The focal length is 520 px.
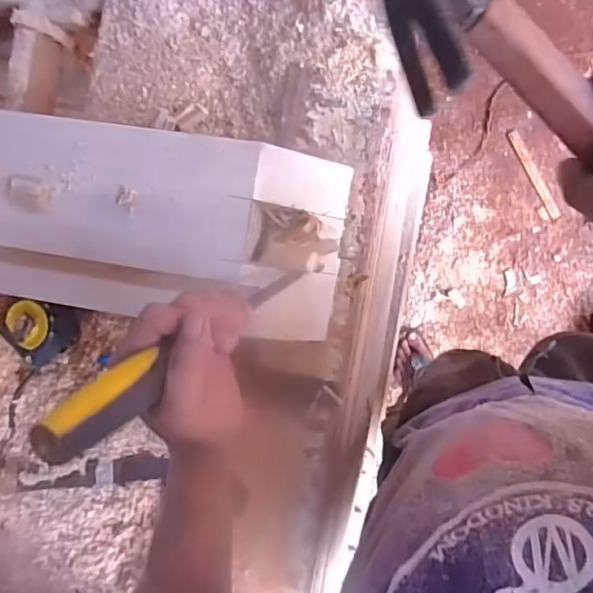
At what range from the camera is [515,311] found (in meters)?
1.241

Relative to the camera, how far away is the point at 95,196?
50.6 centimetres

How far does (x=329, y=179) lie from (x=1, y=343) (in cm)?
41.8

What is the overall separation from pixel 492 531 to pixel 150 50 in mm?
583

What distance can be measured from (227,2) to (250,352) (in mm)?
392

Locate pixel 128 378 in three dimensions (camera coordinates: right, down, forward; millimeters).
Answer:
(-89, 43, 319)

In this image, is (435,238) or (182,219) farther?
(435,238)

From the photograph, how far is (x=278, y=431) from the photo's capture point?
0.546 meters

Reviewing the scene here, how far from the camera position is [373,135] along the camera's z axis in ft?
1.656

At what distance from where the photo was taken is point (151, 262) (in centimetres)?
49.9

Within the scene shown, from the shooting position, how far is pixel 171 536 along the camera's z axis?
1.251 feet

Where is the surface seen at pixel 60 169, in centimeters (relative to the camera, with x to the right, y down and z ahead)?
(-21.1, -12.3, 51.3)

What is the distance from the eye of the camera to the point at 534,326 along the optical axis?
48.43 inches

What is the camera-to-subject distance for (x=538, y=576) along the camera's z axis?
0.260 metres

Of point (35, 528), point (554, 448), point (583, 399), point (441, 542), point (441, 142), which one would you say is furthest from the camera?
point (441, 142)

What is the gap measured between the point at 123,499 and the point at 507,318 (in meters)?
0.960

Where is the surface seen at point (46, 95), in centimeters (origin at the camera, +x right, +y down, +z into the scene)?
(-31.6, -27.0, 71.4)

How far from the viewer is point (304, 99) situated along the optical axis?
52.4cm

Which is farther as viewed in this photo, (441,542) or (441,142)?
(441,142)

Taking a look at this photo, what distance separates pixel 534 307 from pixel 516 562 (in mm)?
1082

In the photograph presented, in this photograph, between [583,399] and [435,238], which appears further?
[435,238]

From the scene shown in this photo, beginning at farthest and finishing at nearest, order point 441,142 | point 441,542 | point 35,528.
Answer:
point 441,142, point 35,528, point 441,542

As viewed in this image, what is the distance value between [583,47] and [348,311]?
3.726 ft
